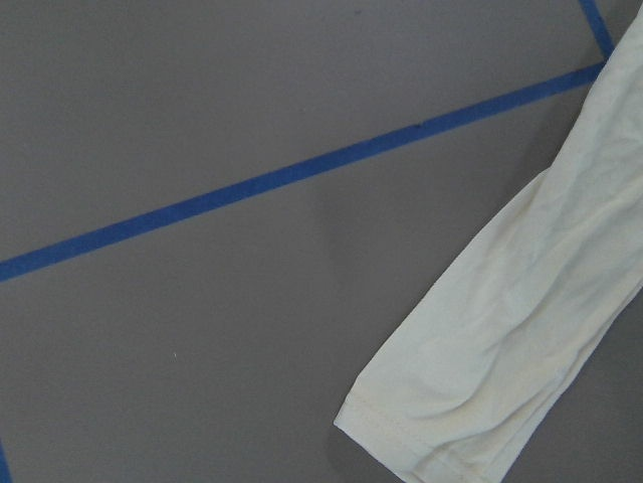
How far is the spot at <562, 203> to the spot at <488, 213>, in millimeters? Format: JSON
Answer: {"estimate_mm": 40}
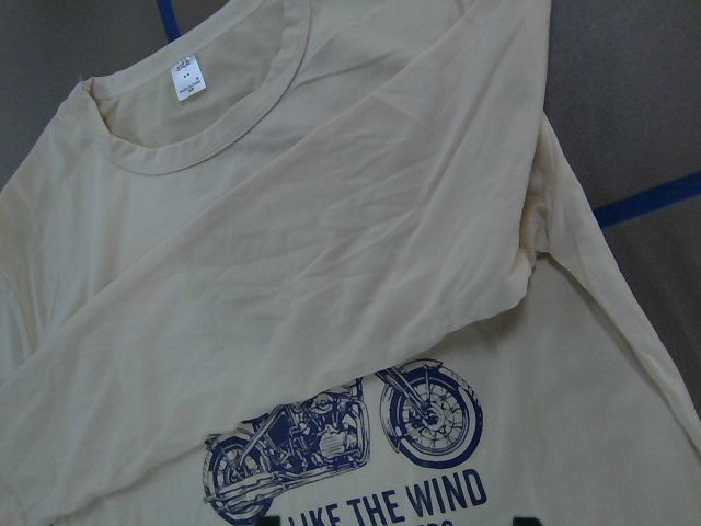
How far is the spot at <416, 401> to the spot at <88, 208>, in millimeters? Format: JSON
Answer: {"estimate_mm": 259}
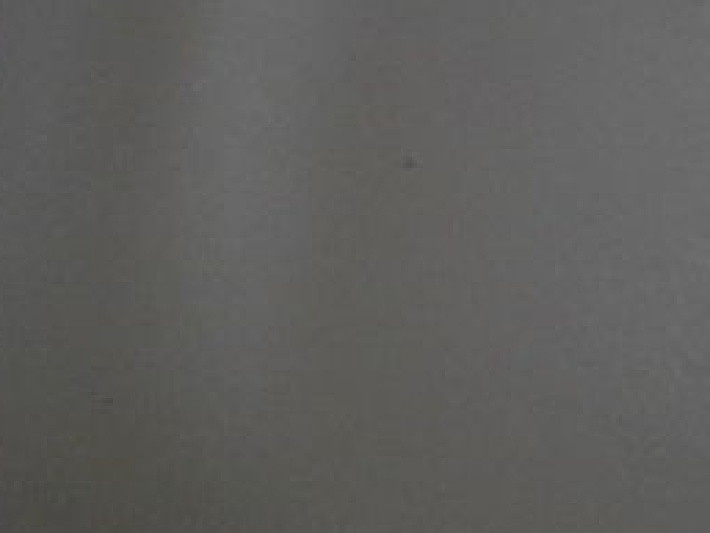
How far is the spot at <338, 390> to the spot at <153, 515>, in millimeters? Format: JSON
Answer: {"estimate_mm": 52}
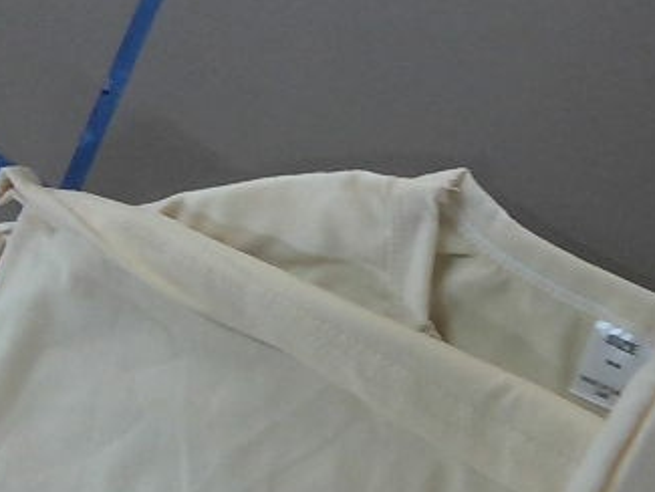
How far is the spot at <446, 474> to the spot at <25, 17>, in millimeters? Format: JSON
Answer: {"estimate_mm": 255}
